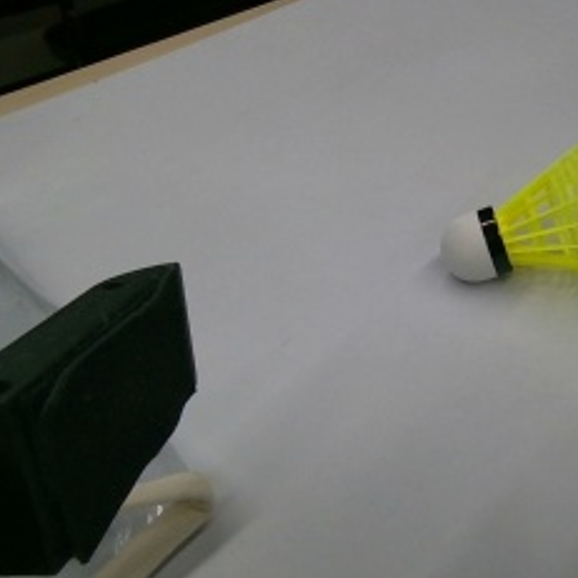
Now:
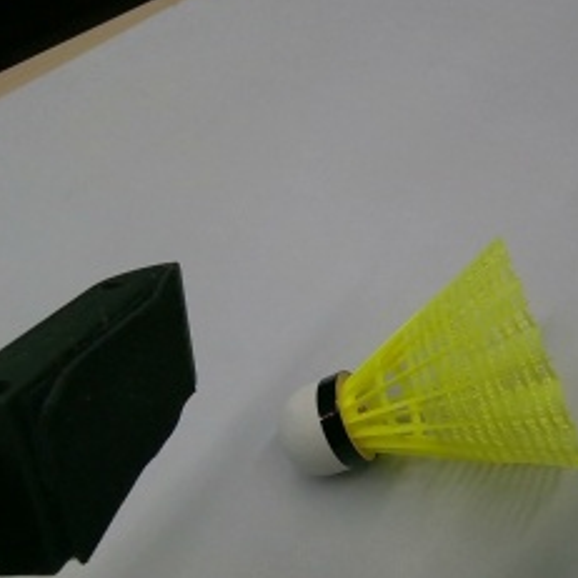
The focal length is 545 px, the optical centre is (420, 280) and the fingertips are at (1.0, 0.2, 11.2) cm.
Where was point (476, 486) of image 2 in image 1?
out of view
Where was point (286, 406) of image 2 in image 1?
[452, 222]
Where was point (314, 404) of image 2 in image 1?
[476, 220]
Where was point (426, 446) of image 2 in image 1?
[563, 261]
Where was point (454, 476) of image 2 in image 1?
[570, 292]
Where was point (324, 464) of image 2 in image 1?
[480, 270]
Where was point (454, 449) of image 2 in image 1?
out of view
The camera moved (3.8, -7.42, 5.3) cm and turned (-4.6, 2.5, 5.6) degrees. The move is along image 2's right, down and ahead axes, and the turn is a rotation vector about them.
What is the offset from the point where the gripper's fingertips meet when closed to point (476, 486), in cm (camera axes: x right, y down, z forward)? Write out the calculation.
In image 1: out of view, so can't triangulate
Depth: about 15.6 cm
Right of the camera = (x - centre x) * depth / focal length = (476 - 420) * 15.6 / 545 = 1.6 cm
Down from the camera = (y - centre y) * depth / focal length = (486 - 280) * 15.6 / 545 = 5.9 cm
Offset = (right, down, depth) - fingertips = (1.6, 5.9, 15.6) - (1.0, 0.2, 11.2) = (0.6, 5.7, 4.4) cm
Between the fingers? no
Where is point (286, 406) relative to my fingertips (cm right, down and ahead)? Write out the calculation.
In image 1: (452, 222)
Lens distortion: small
Without the rotation = (452, 222) rotated by (4.6, -2.5, -5.6) degrees = (420, 176)
Disparity in y = 176 - 406 = -230 px
Pixels from centre = 176 - 280 = -104 px
Depth = (focal length * move down - pixels from centre * move ahead) / disparity = (545 * (-7.42) - (-104) * 5.3) / (-230) = (-4043.9 - (-551.2)) / (-230) = -3492.7 / (-230) = 15.2 cm
Right of the camera = (x - centre x) * depth / focal length = (286 - 420) * 15.2 / 545 = -3.7 cm
Down from the camera = (y - centre y) * depth / focal length = (406 - 280) * 15.2 / 545 = 3.5 cm
Offset = (right, down, depth) - fingertips = (-3.7, 3.5, 15.2) - (1.0, 0.2, 11.2) = (-4.7, 3.3, 4.0) cm
Between the fingers? no
